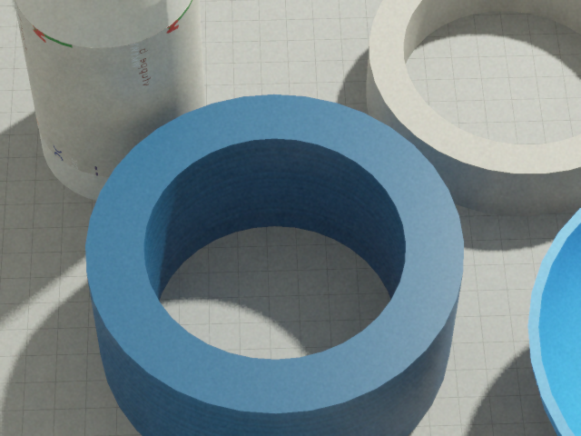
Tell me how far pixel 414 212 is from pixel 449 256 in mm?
18

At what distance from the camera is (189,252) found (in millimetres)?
564

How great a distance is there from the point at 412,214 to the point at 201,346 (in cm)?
7.5

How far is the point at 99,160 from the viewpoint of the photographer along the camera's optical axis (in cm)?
55.9

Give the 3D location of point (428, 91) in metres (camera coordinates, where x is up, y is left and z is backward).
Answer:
(0.043, -0.047, -0.605)

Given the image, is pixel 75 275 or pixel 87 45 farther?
pixel 75 275

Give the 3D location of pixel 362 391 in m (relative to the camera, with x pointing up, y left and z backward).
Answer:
(-0.048, -0.020, -0.486)

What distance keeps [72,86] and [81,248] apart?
0.205ft

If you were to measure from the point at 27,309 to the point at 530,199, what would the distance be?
164 mm

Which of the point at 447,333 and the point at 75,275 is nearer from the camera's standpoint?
the point at 447,333

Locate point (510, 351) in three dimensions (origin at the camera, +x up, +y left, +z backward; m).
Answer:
(-0.041, -0.068, -0.548)

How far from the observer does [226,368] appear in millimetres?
490

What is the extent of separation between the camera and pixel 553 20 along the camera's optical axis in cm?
62.2

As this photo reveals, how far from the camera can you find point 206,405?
1.591ft

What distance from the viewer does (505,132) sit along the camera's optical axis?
0.595m

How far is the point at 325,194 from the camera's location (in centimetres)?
55.2

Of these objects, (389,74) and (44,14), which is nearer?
(44,14)

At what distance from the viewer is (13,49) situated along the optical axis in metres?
0.614

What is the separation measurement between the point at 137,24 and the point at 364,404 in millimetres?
126

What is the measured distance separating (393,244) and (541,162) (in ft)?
0.194

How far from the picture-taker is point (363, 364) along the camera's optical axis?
0.491m
